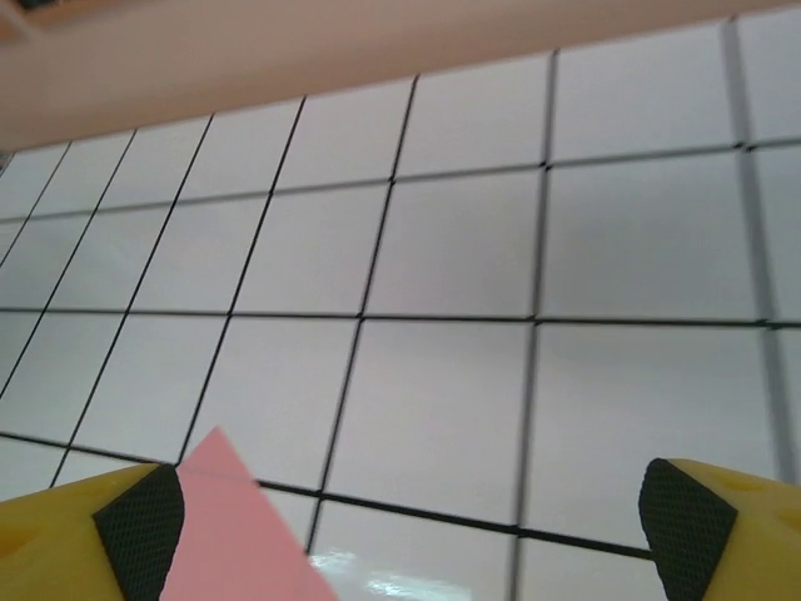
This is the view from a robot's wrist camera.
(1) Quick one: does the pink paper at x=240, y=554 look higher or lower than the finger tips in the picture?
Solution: Lower.
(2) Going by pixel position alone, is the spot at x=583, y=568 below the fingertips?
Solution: Yes.
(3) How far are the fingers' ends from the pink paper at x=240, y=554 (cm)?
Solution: About 20.4 cm.
